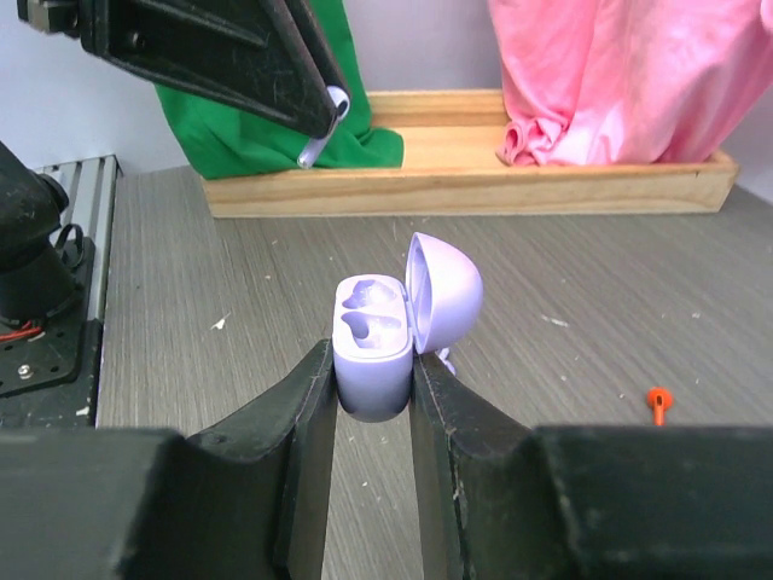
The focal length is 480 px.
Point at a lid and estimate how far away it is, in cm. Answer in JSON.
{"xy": [443, 284], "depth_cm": 11.3}
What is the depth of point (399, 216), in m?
0.530
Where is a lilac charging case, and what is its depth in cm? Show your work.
Location: (384, 319)
Opposite edges: (338, 385), (454, 247)
Size in pixels = √((454 − 338)² + (385 − 247)²) = 180 px
Physical size ≈ 4.6 cm
Distance = focal length × physical size / size in pixels = 480 × 4.6 / 180 = 12.3 cm
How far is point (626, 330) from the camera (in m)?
0.398
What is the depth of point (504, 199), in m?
0.513
